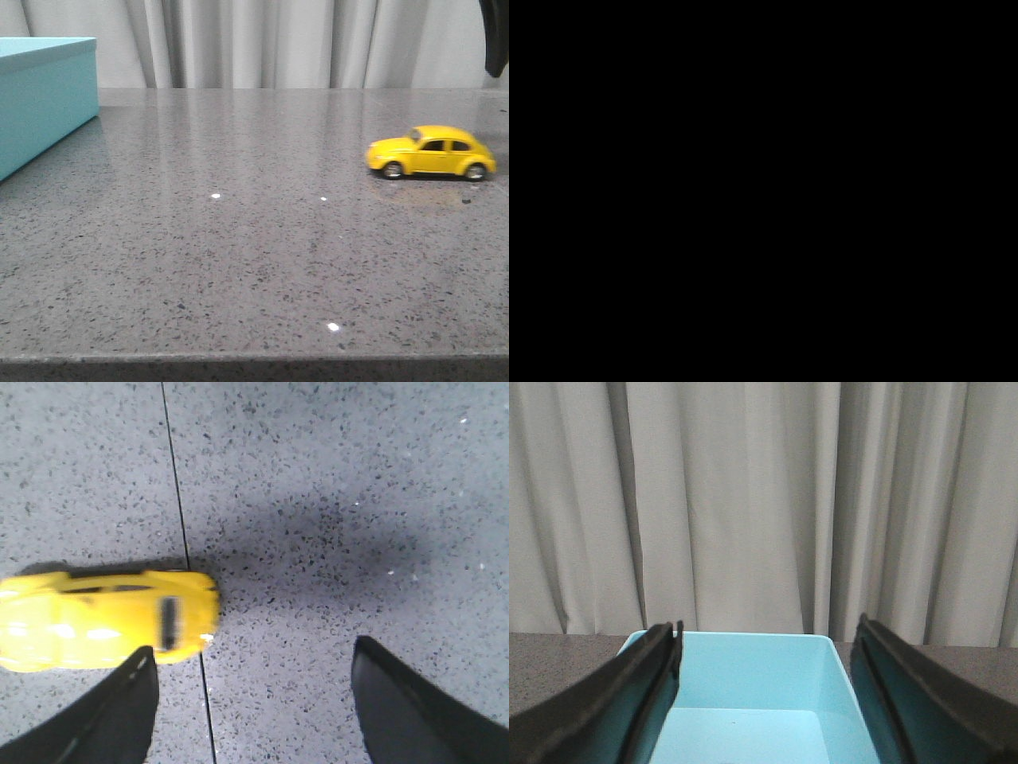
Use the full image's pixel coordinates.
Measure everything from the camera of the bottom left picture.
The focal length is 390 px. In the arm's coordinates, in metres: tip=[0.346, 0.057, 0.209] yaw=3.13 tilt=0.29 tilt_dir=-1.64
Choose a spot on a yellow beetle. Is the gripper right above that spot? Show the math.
Yellow beetle: at (104, 616)
Spot straight below the gripper: (257, 609)
Error right in the picture ≈ -0.073 m
Error up in the picture ≈ 0.004 m
Picture right, in the arm's axes = (cos(yaw), sin(yaw)) = (cos(3.13), sin(3.13)) = (-1.000, 0.012)
Picture up, in the arm's axes = (-sin(yaw), cos(yaw)) = (-0.012, -1.000)
Move = error right × picture right + error up × picture up = -0.073 × (-1.000, 0.012) + 0.004 × (-0.012, -1.000) = (0.073, -0.005) m
New position = tip + move = (0.346, 0.057) + (0.073, -0.005) = (0.419, 0.052) m
Length of the move = √(0.073² + (-0.005)²) = 0.073 m
Lined up (within 0.02 m)? 0.073 ≥ 0.02, so no
